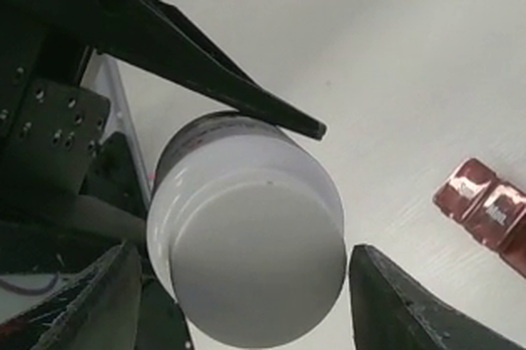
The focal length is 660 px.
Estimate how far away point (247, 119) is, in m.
0.20
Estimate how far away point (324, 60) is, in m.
0.57
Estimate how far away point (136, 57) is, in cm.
18.4
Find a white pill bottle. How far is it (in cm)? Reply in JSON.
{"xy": [246, 219], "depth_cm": 13.9}
